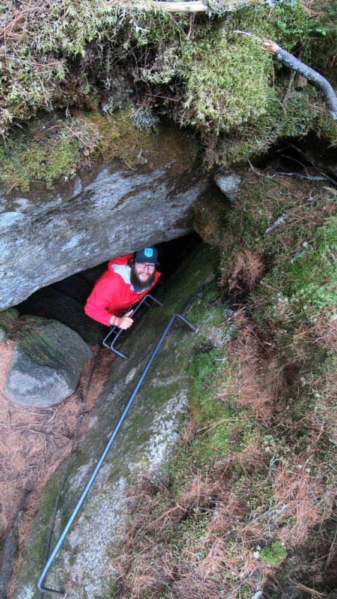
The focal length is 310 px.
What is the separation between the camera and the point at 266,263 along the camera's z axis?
2877 millimetres

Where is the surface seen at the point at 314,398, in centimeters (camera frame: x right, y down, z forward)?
(111, 75, 237)

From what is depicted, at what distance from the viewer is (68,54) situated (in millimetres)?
1812

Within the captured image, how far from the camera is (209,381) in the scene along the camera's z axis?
2.83 m

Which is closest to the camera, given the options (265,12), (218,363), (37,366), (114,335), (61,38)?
(61,38)

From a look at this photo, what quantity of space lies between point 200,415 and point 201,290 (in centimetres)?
132

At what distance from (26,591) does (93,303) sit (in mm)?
3230

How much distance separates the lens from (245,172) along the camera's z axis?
119 inches

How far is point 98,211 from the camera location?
9.93 feet

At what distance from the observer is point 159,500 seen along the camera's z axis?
267cm

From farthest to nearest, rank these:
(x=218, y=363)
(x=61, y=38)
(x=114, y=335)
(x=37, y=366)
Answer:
(x=114, y=335), (x=37, y=366), (x=218, y=363), (x=61, y=38)

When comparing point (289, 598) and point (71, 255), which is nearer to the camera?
point (289, 598)

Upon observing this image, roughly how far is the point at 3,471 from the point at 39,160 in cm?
392

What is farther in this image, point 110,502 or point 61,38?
point 110,502

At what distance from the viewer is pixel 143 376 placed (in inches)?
117

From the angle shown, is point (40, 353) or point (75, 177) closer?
point (75, 177)

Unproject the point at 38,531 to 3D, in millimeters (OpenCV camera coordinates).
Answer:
(-1444, 2582, 3467)

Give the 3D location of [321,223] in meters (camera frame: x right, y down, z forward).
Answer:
(1.31, -0.65, 2.67)

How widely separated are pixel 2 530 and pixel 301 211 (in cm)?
502

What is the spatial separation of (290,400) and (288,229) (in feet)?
4.86

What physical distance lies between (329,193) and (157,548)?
3.33m

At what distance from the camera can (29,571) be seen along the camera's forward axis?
3246mm

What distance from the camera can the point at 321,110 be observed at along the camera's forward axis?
246 cm
